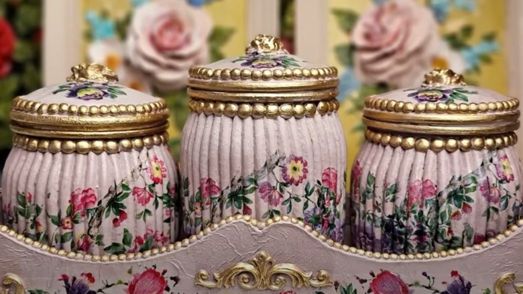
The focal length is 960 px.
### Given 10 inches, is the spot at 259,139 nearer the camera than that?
no

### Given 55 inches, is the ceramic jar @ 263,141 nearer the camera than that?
yes

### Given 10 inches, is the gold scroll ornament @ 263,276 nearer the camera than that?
no

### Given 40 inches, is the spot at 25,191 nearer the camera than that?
yes

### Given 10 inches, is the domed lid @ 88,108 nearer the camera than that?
no

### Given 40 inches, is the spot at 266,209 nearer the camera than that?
yes

